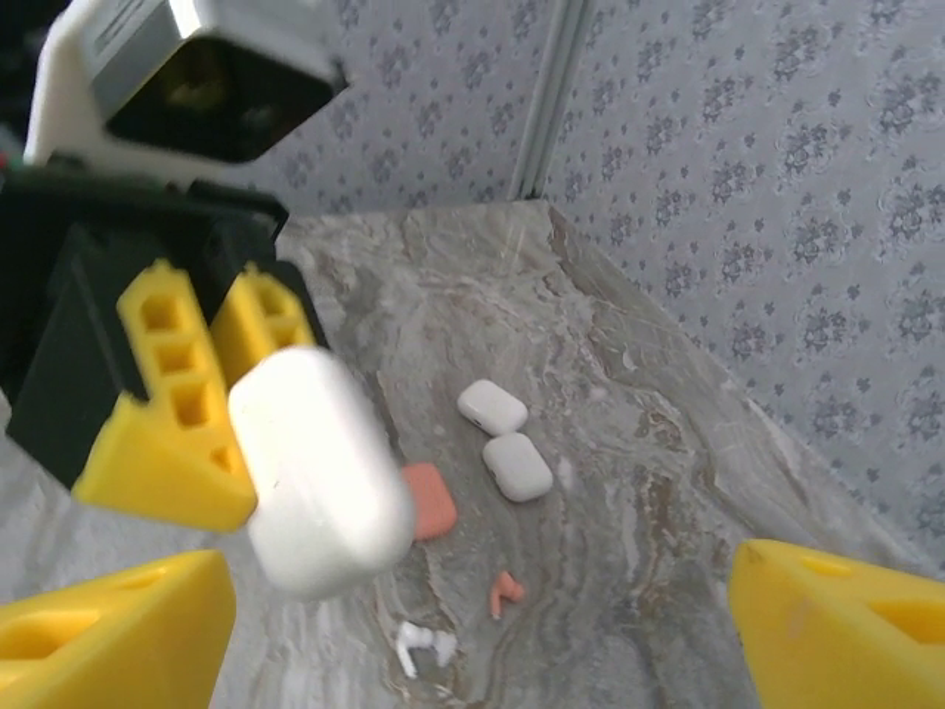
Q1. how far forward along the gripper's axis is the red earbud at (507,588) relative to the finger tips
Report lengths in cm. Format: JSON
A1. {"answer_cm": 21.9}

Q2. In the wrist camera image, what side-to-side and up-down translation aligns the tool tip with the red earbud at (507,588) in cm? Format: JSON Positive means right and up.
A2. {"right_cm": 2.2, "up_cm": -24.1}

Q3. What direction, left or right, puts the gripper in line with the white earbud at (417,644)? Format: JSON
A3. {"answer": "left"}

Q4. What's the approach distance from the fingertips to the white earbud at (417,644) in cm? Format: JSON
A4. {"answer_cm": 17.9}

